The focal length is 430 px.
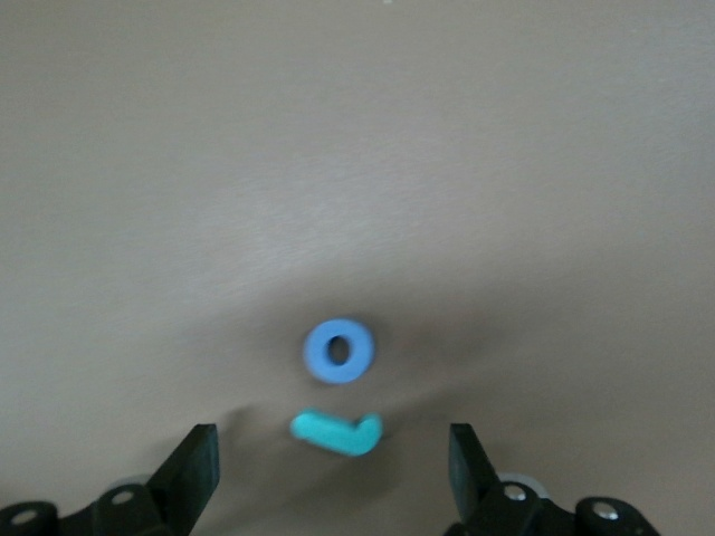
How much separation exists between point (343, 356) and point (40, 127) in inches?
5.94

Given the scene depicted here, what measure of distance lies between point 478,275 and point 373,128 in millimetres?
72

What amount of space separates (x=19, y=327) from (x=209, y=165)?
99 millimetres

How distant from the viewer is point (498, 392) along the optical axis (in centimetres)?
17.4

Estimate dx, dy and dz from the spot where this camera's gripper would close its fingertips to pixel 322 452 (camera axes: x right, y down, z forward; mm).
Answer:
(-5, 10, 8)

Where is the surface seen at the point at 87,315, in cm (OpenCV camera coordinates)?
(-10.9, 1.7, 17.1)

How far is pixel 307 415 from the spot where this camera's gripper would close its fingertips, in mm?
13

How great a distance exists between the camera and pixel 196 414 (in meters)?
0.172

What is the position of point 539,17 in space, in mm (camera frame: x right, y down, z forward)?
(72, -104, 174)

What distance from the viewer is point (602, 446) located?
175 millimetres

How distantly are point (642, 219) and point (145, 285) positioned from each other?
203 millimetres

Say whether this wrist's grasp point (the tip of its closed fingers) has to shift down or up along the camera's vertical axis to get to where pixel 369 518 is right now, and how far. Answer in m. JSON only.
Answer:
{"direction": "down", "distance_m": 0.036}

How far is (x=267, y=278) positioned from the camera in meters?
0.172

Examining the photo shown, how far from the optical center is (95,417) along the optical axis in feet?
0.562

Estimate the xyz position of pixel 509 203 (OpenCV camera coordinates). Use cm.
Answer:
(6.0, -2.8, 17.4)

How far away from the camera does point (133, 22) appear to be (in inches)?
6.73

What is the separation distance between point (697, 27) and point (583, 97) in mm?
55

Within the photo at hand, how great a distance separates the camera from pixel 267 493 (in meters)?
0.172

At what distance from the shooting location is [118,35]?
6.73 inches

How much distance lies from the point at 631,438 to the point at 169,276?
0.198 metres

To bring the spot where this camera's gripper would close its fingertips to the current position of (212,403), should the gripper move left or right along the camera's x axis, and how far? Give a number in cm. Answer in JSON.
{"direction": "left", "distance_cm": 4.9}

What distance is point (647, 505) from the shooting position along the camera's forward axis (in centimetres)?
17.5
